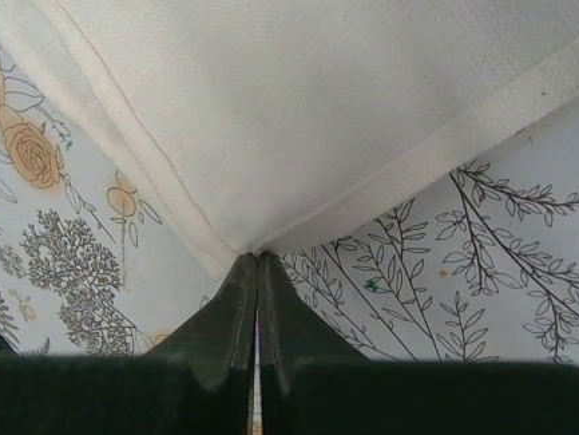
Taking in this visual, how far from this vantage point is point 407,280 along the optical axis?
0.15 m

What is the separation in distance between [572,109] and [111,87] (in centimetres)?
12.7

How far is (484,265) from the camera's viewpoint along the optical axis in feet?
0.46

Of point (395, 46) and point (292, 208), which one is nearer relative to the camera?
point (395, 46)

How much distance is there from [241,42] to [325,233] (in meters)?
0.06

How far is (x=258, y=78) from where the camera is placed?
14.0 cm

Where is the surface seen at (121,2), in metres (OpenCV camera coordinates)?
(-0.049, -0.062, 0.146)

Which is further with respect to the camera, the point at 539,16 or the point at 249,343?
the point at 539,16

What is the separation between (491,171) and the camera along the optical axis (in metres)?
0.13

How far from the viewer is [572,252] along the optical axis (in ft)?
0.43

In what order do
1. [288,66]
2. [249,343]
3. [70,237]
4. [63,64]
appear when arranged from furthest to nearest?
[70,237], [63,64], [288,66], [249,343]

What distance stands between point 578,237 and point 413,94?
52mm

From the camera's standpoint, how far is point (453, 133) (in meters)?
0.13

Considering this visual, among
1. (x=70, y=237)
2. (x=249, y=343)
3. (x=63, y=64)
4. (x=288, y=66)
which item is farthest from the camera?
(x=70, y=237)

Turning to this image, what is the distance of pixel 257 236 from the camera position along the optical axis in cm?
16.4

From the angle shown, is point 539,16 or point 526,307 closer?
point 539,16

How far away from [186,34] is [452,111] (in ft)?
0.24

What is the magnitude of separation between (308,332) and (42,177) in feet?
0.49

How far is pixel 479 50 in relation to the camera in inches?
4.58

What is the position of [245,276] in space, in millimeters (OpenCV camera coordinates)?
(-10, 13, 122)

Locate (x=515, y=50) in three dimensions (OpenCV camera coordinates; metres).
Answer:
(0.049, -0.036, 0.114)

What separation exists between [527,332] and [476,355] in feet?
0.05

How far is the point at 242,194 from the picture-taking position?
0.16 metres
